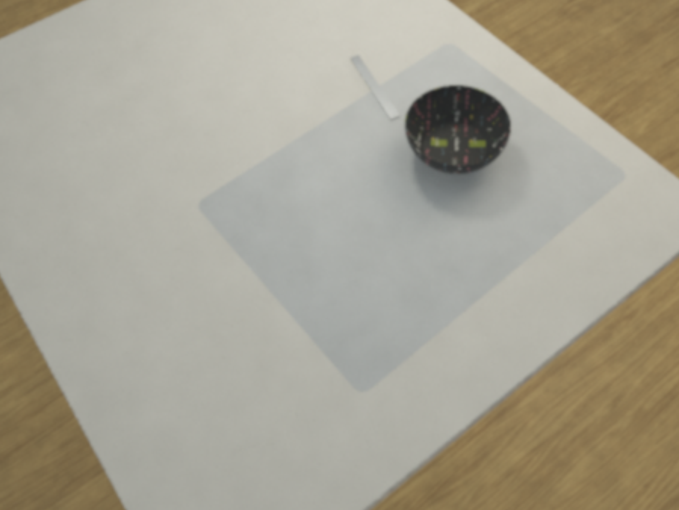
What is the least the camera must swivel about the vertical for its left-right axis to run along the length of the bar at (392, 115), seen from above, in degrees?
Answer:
Around 66 degrees
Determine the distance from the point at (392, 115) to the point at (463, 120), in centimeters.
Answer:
Around 11.8 cm
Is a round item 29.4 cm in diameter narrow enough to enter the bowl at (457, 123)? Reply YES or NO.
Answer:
NO
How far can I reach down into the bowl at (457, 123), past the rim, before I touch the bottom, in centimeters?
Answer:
Around 5.4 cm
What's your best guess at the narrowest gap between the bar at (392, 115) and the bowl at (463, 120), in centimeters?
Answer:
Around 4.7 cm
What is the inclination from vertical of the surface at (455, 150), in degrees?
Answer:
Around 90 degrees
